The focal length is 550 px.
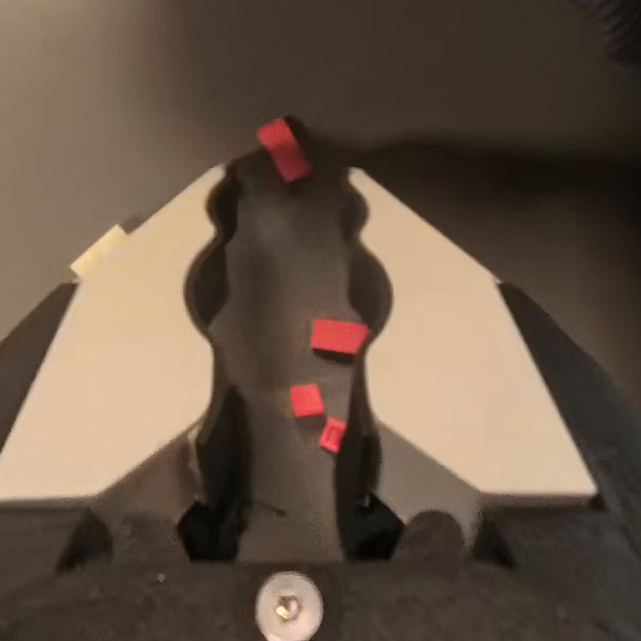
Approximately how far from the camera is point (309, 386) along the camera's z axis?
161 millimetres

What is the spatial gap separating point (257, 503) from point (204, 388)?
97mm

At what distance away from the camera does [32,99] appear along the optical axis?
0.135 meters

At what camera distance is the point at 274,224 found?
0.154 metres

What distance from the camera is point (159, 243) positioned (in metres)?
0.102

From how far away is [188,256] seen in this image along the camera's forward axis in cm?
9.9

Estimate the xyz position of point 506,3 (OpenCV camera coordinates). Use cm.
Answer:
(5.6, -9.7, 15.8)

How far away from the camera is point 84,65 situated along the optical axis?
0.447 ft

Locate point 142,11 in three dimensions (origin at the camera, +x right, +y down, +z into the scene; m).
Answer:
(-0.049, -0.085, 0.137)

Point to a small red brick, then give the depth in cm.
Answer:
(282, 148), 14.6 cm

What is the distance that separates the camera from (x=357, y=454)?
16.9 centimetres

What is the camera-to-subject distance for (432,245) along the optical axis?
4.11 inches
